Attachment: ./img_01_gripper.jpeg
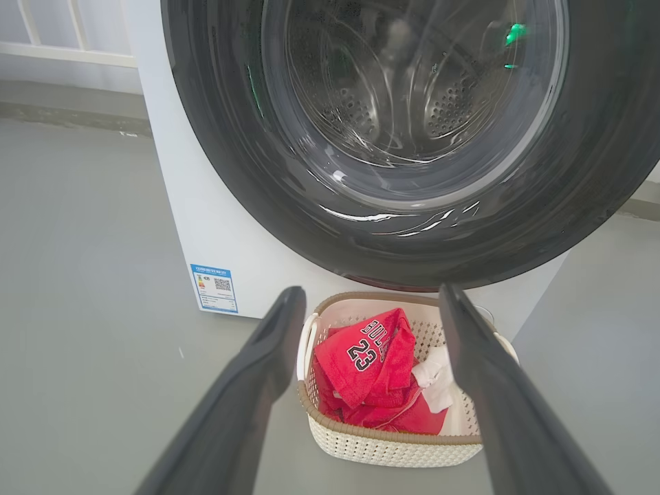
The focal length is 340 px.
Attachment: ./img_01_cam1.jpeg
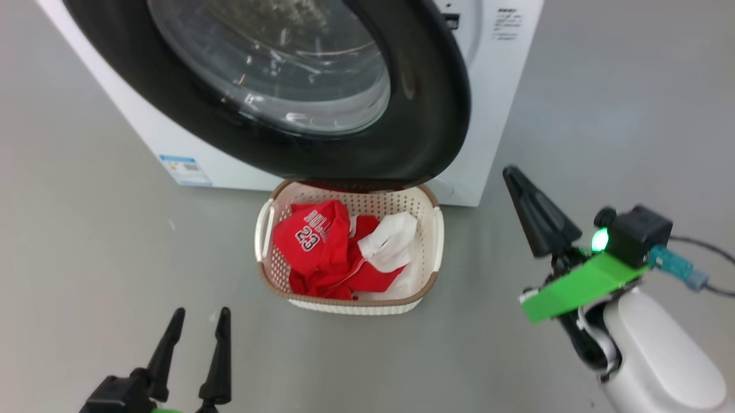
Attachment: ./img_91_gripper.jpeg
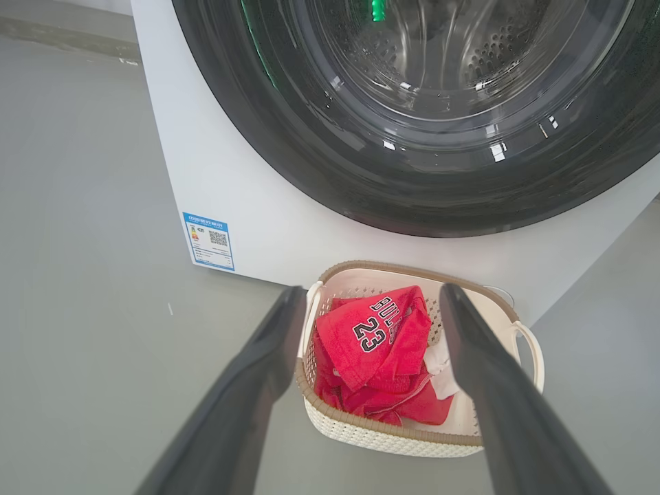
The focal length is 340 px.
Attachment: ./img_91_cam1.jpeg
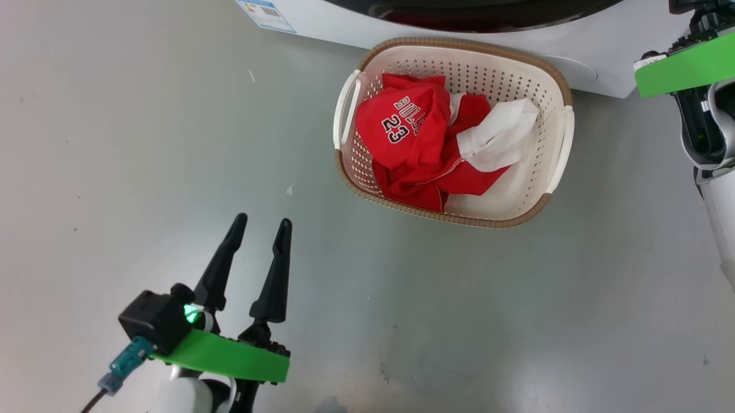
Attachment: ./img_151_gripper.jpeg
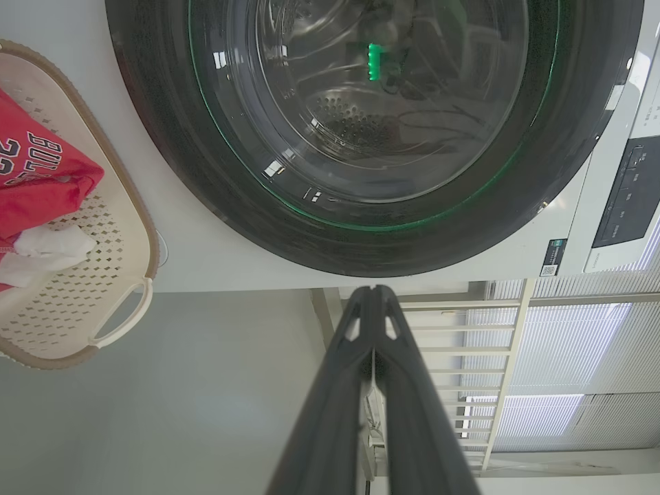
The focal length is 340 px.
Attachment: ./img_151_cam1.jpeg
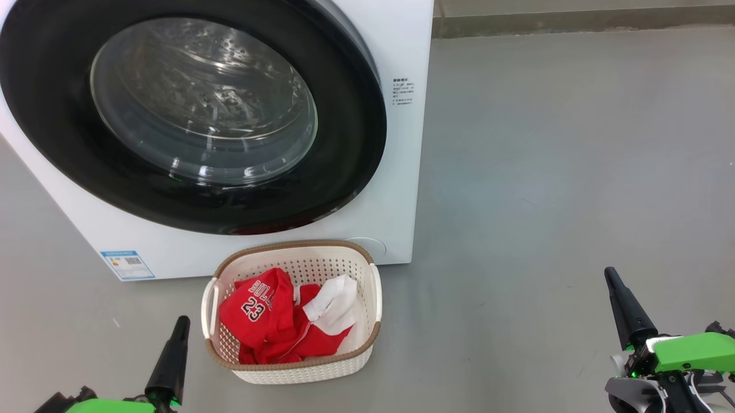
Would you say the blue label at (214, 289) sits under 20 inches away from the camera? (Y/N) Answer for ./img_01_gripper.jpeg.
N
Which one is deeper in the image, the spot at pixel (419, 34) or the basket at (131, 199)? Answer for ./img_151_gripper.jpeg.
the basket at (131, 199)
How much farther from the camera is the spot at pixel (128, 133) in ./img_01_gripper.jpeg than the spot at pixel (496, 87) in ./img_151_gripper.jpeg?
37.8 inches
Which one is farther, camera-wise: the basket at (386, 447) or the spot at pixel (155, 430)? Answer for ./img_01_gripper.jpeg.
the spot at pixel (155, 430)
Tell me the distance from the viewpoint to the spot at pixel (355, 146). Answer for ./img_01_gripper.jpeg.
18.4 inches
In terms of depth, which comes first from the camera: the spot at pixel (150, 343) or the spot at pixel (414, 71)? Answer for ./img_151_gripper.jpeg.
the spot at pixel (414, 71)
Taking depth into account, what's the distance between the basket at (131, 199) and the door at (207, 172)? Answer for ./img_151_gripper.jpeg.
6.0 inches
